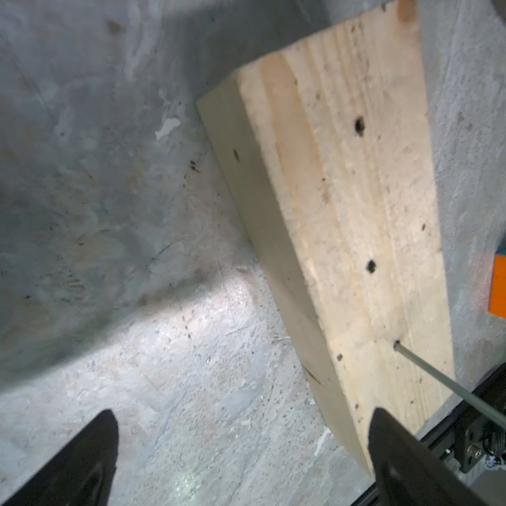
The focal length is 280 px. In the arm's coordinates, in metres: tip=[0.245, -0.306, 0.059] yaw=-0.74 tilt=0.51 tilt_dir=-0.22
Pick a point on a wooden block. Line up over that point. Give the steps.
Wooden block: pixel (316, 118)
Going straight down, the gripper lands at: (198, 347)
Error right in the image ~ 0.030 m
Error up in the image ~ 0.091 m
Image right, in the arm's axes = (cos(yaw), sin(yaw)) = (cos(-0.74), sin(-0.74)) = (0.738, -0.674)
Image up, in the arm's axes = (-sin(yaw), cos(yaw)) = (0.674, 0.738)
Move = error right * image right + error up * image up = 0.030 * (0.738, -0.674) + 0.091 * (0.674, 0.738) = (0.083, 0.047) m
New position = tip + move = (0.245, -0.306) + (0.083, 0.047) = (0.328, -0.259) m
Length of the move = sqrt(0.083**2 + 0.047**2) = 0.095 m
Lined up before the move (within 0.02 m)? 0.095 >= 0.02, so no
